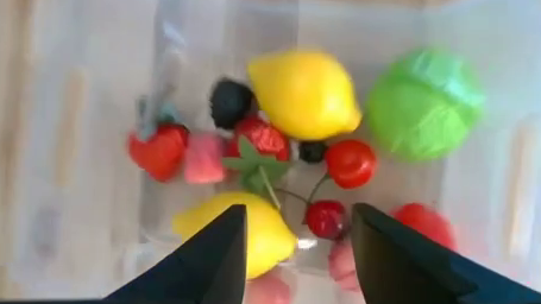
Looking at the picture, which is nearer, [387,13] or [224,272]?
[224,272]

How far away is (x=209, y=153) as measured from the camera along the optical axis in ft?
0.660

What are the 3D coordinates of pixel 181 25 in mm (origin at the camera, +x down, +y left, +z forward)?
(-75, 53, 230)

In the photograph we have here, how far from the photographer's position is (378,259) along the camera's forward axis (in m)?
0.085

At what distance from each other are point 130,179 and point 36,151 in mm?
65

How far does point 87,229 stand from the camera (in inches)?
9.09

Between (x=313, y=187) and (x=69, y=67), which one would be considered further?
(x=69, y=67)

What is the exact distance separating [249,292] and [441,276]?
0.165 meters

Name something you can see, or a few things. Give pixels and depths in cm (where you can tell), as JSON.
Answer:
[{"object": "clear tupperware", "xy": [58, 118]}, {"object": "green ball", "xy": [426, 105], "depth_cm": 17.2}]

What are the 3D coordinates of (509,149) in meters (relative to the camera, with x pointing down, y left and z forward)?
(-0.001, -0.124, 0.201)

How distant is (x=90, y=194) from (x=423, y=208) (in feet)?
0.619

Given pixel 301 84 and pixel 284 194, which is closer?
pixel 301 84

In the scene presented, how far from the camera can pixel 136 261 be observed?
226mm

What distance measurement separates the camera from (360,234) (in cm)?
9.6

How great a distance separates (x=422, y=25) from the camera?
21.1 cm

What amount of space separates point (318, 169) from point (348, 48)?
2.73 inches

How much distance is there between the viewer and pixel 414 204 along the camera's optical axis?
0.195m

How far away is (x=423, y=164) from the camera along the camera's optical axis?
20.6cm
